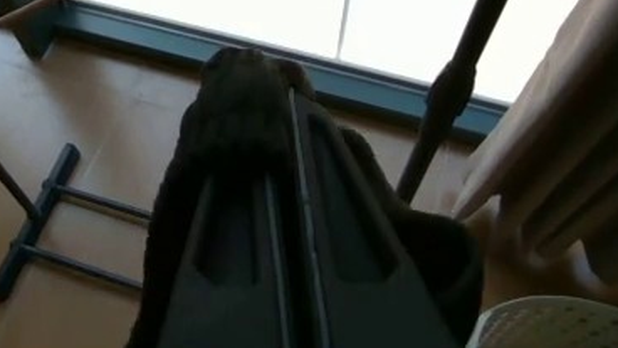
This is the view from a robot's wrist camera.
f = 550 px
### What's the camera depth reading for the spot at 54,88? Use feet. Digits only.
4.5

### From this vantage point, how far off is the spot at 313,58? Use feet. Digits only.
4.9

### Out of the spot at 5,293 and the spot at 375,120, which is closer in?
spot at 5,293

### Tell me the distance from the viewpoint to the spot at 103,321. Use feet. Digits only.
3.7

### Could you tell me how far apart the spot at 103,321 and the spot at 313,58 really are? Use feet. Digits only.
2.8

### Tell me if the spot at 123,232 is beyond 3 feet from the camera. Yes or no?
yes

